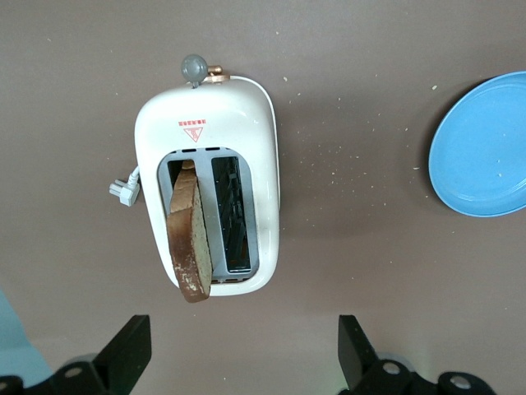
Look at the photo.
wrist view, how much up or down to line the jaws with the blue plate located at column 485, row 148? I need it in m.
up: 0.111 m
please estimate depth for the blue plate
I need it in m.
0.442 m
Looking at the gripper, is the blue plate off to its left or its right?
right
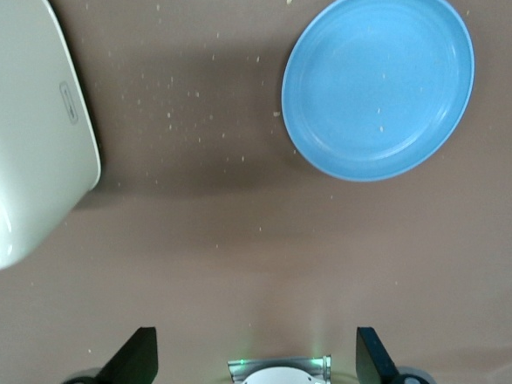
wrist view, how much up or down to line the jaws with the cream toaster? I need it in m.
up: 0.105 m
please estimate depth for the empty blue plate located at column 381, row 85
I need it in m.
0.362 m
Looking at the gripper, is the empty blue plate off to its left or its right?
right
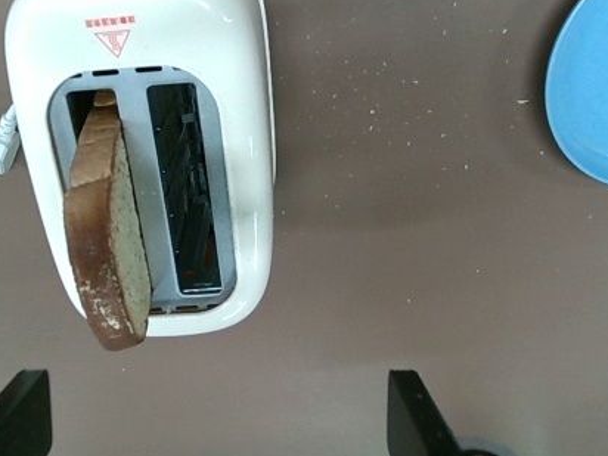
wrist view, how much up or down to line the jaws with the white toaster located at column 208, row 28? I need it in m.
up: 0.118 m
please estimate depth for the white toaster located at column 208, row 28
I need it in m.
0.275 m
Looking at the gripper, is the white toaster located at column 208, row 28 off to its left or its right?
left
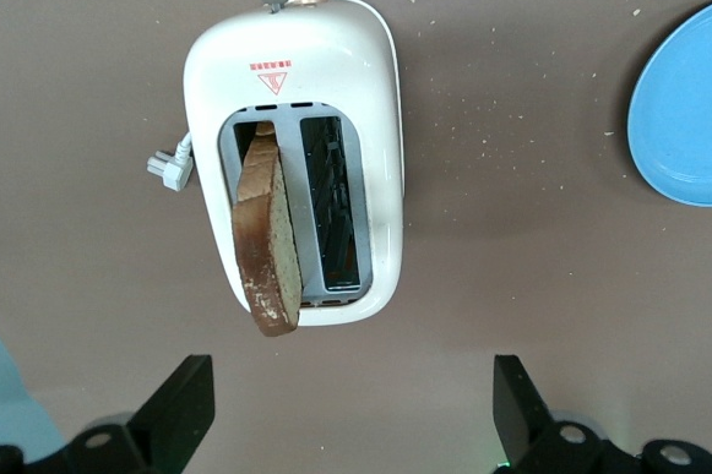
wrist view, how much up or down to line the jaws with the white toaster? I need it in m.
up: 0.072 m
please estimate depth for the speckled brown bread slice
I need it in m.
0.249 m
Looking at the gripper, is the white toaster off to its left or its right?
left
